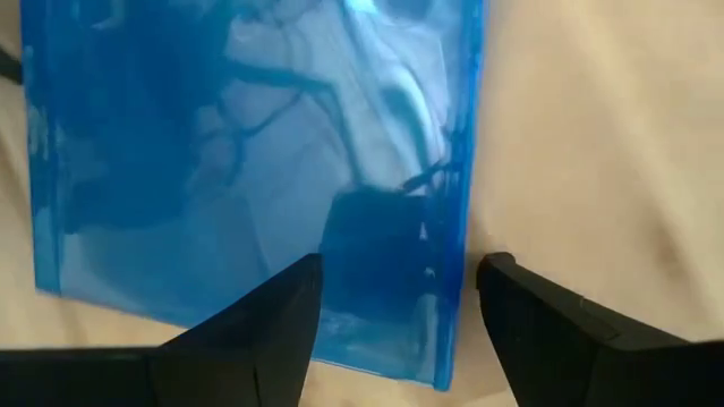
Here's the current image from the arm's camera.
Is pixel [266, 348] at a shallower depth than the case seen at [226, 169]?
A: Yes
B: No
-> A
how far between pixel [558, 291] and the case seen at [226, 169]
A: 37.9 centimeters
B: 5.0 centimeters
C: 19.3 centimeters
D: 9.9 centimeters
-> D
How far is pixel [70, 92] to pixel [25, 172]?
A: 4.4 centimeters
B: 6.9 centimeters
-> A
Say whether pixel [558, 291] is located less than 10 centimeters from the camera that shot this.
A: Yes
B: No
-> A
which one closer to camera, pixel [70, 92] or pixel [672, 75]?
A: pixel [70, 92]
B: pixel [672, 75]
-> B
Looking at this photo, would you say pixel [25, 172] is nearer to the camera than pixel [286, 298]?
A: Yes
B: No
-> B
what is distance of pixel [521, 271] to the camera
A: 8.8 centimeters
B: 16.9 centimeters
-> A
